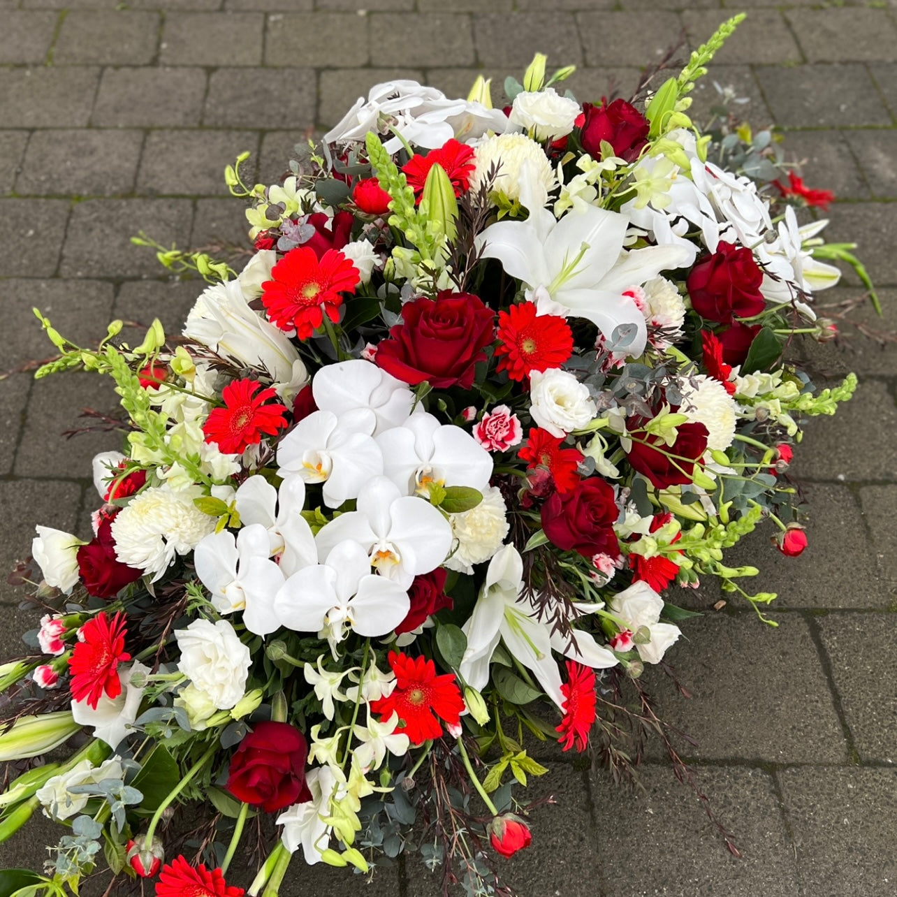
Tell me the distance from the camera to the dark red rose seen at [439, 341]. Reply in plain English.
I'd say 1.059 metres.
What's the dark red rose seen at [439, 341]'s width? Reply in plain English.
The dark red rose seen at [439, 341]: about 0.105 metres.
